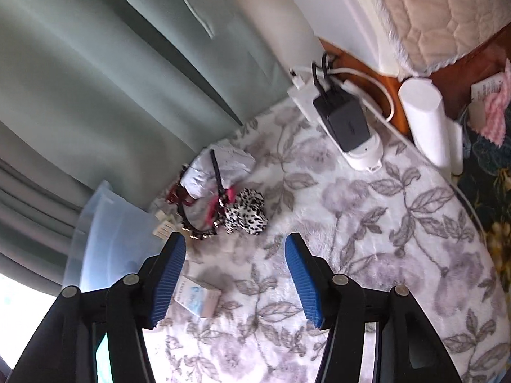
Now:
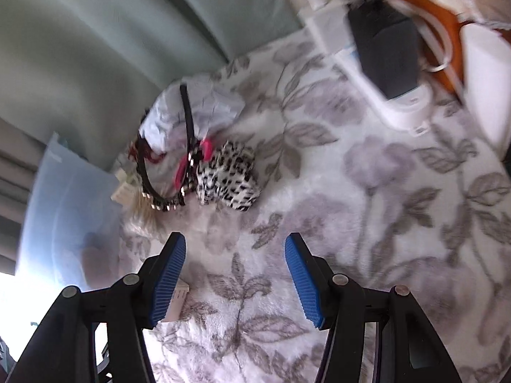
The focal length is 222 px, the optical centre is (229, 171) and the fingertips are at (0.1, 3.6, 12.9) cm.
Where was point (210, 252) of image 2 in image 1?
[236, 265]
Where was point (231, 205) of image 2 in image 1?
[249, 231]
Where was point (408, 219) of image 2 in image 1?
[364, 230]
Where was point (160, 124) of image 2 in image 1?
[197, 178]
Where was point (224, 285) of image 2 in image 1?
[246, 286]
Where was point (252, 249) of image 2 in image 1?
[264, 260]
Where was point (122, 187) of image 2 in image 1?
[163, 224]
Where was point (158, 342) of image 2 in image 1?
[195, 339]
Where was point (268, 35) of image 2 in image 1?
[270, 99]
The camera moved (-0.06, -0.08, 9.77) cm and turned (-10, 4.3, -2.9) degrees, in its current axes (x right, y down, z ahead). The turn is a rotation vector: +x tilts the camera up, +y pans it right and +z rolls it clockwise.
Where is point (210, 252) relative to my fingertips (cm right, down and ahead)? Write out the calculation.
In image 1: (236, 265)
Lens distortion: too large to triangulate
Estimated depth ≈ 19.8 cm
Right of the camera ≈ -1.8 cm
Down from the camera ≈ 7.5 cm
From the fingertips = (right, down, depth) − fingertips = (-1.8, 7.5, 19.8) − (0.1, 3.6, 12.9) = (-1.9, 3.9, 6.9) cm
Between the fingers? no
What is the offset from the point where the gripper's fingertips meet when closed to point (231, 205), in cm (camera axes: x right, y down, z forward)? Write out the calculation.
In image 1: (249, 231)
Lens distortion: too large to triangulate
Estimated depth ≈ 18.8 cm
Right of the camera = (x − centre x) × depth / focal length = (231 − 229) × 18.8 / 222 = 0.2 cm
Down from the camera = (y − centre y) × depth / focal length = (205 − 171) × 18.8 / 222 = 2.9 cm
From the fingertips = (right, down, depth) − fingertips = (0.2, 2.9, 18.8) − (0.1, 3.6, 12.9) = (0.1, -0.7, 5.9) cm
Between the fingers? no
